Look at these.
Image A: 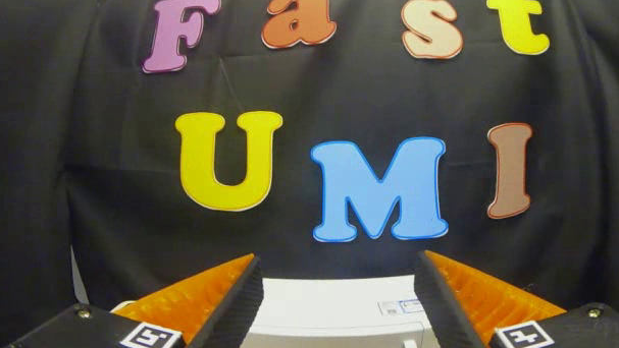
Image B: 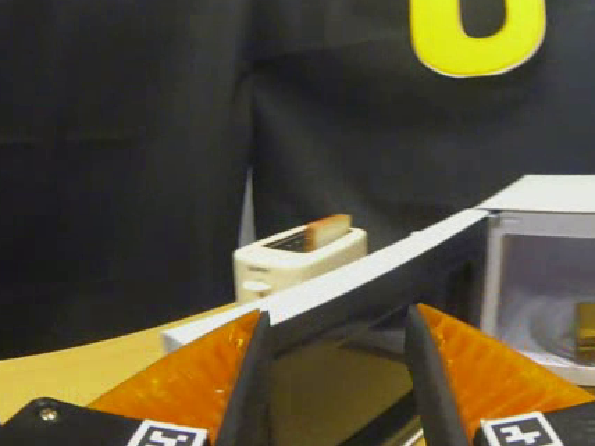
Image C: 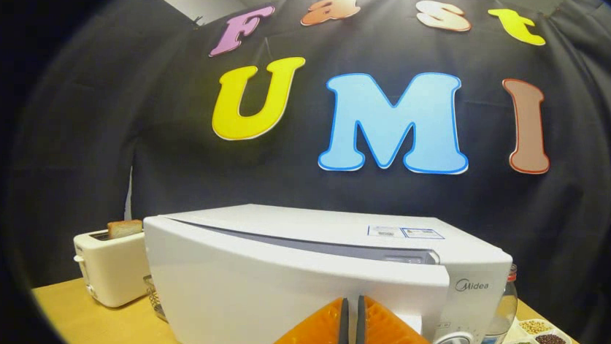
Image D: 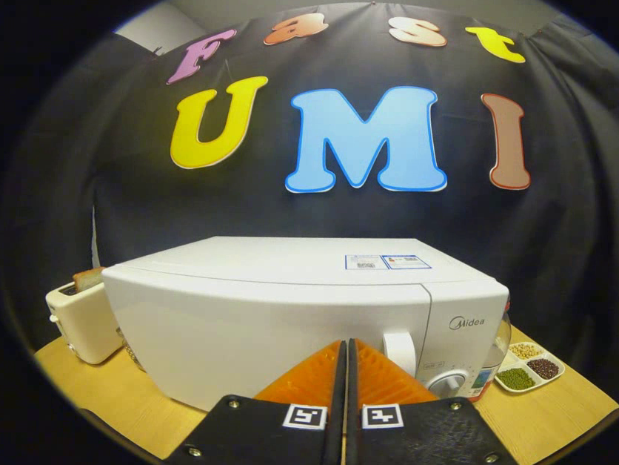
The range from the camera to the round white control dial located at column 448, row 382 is 14 cm.
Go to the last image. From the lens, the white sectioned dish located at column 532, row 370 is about 20 cm away.
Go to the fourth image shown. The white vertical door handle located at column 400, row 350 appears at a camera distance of 13 cm.
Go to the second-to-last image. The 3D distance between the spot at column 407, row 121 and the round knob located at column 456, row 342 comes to 51 cm.
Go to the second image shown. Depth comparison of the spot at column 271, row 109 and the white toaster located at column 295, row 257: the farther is the spot at column 271, row 109.
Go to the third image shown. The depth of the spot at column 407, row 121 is 51 cm.
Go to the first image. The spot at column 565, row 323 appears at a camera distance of 7 cm.
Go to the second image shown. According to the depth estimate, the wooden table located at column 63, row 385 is 52 cm from the camera.
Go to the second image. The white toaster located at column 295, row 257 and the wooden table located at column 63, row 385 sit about 38 cm from each other.
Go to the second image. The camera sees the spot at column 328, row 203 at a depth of 102 cm.
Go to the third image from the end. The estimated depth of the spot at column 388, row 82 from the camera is 85 cm.
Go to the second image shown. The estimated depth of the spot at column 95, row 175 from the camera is 90 cm.
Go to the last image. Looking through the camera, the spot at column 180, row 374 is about 18 cm away.
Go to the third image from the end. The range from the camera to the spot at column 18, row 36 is 71 cm.
